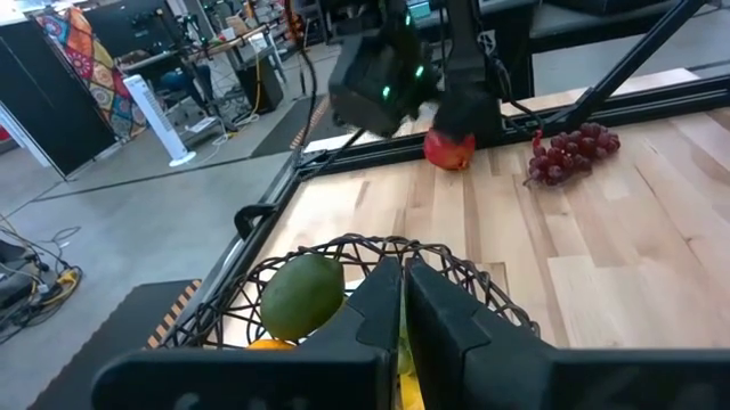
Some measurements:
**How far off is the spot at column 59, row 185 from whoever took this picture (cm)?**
I'd say 451.6 cm.

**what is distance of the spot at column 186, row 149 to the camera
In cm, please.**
405.6 cm from the camera.

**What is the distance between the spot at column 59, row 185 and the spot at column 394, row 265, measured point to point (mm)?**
Around 5846 mm.

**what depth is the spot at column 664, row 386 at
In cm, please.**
The camera is 3.6 cm from the spot at column 664, row 386.

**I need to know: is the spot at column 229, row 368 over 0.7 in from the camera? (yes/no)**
yes

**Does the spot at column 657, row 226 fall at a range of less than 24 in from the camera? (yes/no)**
yes

